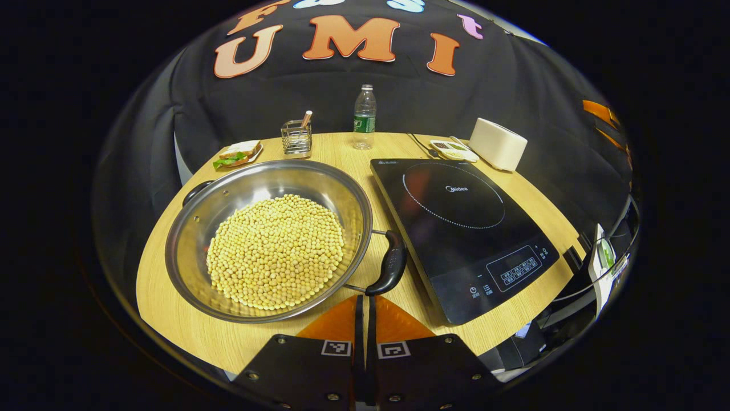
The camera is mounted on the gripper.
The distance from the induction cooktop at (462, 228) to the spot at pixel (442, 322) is fifteen centimetres.
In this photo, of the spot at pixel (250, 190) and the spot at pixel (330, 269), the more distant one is the spot at pixel (250, 190).
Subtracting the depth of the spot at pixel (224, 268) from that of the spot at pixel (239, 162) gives twenty-two centimetres.
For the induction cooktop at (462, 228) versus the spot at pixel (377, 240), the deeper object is the spot at pixel (377, 240).
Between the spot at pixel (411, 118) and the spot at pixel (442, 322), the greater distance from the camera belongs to the spot at pixel (411, 118).
